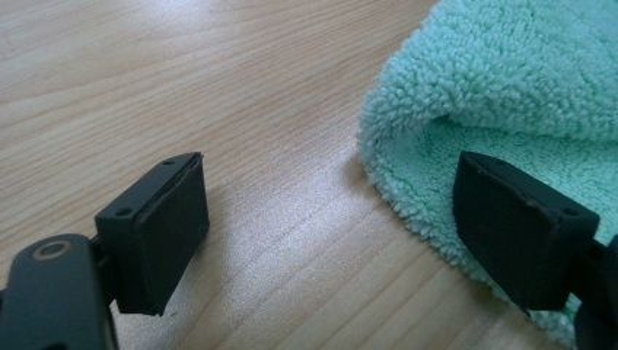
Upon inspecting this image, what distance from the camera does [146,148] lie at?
112 mm

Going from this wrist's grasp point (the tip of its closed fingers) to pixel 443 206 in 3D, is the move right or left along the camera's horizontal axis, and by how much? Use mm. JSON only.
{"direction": "right", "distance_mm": 29}

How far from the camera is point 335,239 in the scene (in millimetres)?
100

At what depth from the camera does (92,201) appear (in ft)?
0.338

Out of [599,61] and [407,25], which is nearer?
[599,61]

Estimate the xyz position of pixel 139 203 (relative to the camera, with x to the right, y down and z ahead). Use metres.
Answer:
(-0.034, 0.006, 0.063)

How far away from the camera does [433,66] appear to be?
8.4 cm

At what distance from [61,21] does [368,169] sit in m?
0.149

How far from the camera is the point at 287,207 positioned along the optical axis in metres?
0.104

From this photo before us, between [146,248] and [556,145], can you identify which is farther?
[556,145]

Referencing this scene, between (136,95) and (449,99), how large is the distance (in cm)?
11.2

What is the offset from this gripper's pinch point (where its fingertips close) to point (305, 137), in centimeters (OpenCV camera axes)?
(-1.1, -1.6, 0.4)

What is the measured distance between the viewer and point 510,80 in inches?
3.34

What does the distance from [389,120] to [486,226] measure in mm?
37

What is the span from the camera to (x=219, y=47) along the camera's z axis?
0.134 m

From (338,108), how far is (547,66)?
0.213 ft

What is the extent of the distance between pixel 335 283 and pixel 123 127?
94 millimetres

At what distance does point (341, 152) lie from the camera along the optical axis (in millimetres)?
113

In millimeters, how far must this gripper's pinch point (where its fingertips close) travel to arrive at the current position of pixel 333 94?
36

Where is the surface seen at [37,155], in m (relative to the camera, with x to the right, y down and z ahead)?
(-0.095, -0.007, 0.110)

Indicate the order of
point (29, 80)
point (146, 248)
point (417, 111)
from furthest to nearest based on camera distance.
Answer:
point (29, 80) > point (417, 111) > point (146, 248)

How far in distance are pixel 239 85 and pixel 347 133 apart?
47mm

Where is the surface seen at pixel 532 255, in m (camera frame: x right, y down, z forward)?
(0.046, 0.017, 0.064)

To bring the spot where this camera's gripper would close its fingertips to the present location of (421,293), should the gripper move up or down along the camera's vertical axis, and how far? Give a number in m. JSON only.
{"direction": "down", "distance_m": 0.033}

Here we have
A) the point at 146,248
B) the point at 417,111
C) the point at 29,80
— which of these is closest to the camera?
the point at 146,248

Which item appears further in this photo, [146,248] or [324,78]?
[324,78]

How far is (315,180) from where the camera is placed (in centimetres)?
10.9
